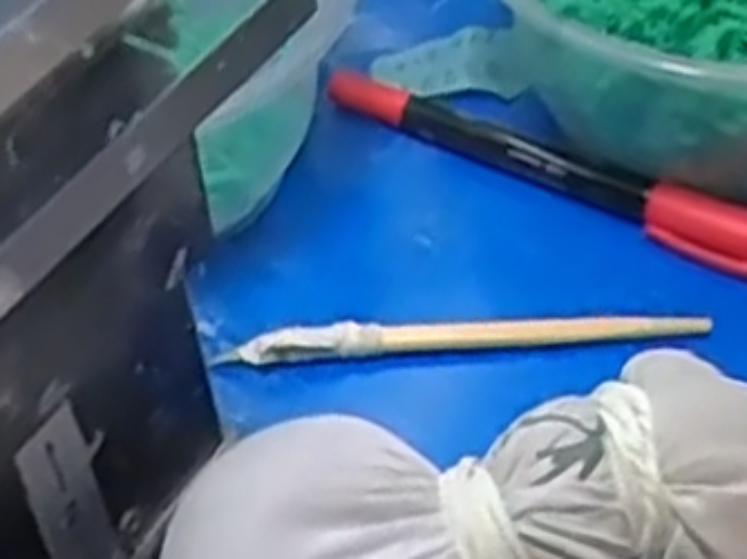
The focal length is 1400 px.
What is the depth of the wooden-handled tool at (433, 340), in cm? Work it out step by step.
Edges: (230, 350), (710, 318)
True size across the line of sight ≈ 11.6 cm
Apparent size = sqrt((710 - 230)^2 + (350 - 318)^2) = 481 px
Depth = focal length * true size / apparent size = 1400 * 11.6 / 481 = 33.8 cm
